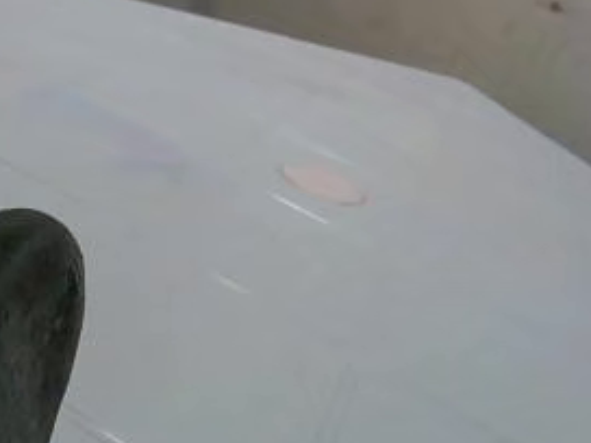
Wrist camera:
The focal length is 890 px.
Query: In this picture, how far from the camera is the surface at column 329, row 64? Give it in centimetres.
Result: 81.4
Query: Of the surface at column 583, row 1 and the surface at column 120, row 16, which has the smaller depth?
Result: surface at column 120, row 16
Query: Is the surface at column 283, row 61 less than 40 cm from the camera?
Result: No.
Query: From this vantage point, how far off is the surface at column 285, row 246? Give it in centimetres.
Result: 41.1
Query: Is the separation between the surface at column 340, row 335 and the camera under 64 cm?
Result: Yes.
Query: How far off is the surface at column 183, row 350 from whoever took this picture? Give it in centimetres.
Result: 29.9
